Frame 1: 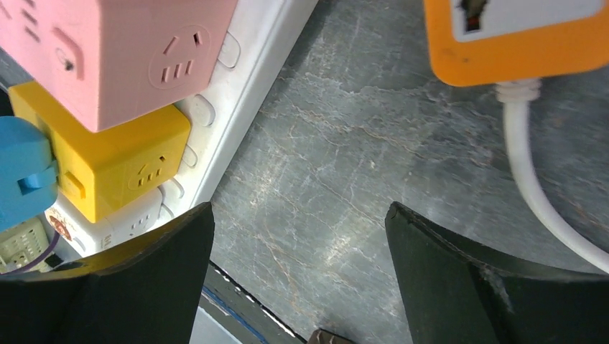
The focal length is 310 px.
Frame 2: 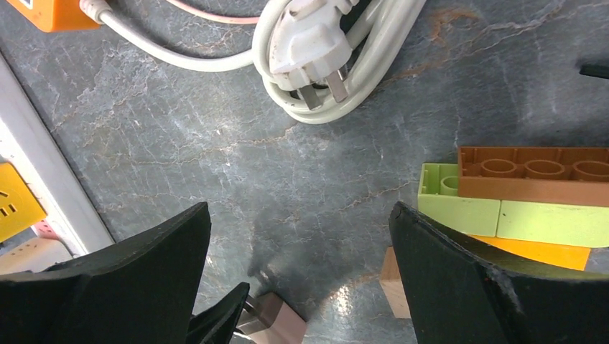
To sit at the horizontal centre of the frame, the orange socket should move right.
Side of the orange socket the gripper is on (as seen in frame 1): left
